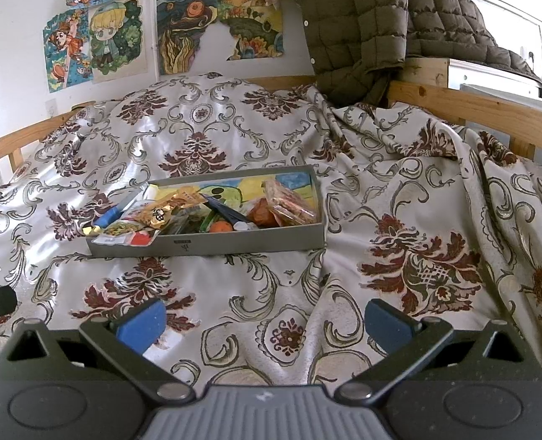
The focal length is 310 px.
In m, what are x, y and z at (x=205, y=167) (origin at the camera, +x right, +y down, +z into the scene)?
(-0.150, -0.121, 0.698)

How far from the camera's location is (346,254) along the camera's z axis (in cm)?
37.3

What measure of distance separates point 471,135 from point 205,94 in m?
0.702

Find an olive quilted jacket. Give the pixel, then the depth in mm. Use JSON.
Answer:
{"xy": [366, 19], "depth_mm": 679}

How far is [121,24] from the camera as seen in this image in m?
0.993

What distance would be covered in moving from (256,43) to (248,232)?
1045 mm

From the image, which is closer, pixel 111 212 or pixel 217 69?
pixel 111 212

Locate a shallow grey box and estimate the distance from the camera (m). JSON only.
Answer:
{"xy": [245, 243], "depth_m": 0.384}

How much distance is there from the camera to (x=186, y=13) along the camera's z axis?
102.0cm

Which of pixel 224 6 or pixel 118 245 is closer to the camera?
pixel 118 245

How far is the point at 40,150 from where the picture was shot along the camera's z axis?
685 mm

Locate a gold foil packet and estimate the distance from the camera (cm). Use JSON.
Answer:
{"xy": [159, 214], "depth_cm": 41.3}

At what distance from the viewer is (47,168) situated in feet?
1.811

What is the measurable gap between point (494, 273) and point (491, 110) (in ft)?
1.046

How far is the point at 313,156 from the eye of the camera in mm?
702

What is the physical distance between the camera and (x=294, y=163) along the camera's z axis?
634 mm

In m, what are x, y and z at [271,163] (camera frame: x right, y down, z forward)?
(0.001, -0.129, 0.697)

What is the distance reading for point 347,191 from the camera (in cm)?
49.3

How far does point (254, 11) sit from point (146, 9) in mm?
447

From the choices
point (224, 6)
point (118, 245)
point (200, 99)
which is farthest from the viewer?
point (224, 6)
